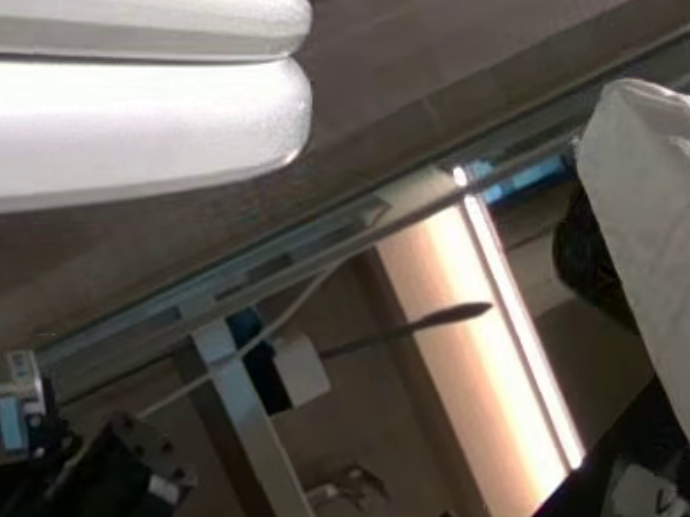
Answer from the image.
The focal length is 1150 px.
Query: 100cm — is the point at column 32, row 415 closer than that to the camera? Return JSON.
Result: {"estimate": true}
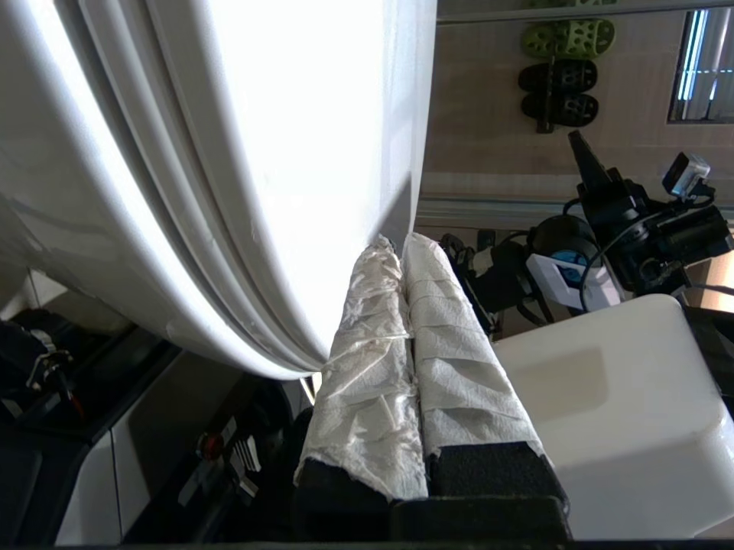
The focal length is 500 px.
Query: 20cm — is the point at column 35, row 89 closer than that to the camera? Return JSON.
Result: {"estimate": true}
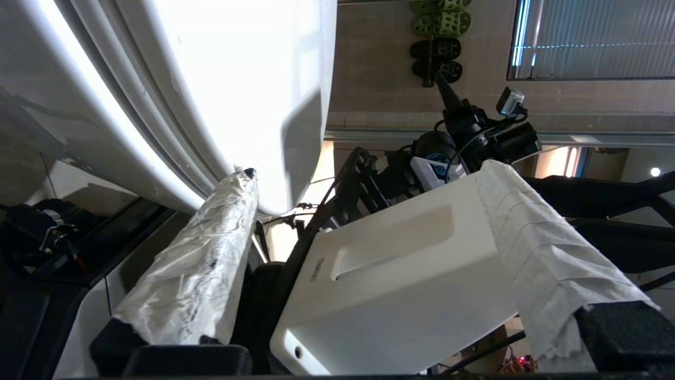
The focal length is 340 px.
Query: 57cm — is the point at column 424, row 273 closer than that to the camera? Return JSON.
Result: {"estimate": true}
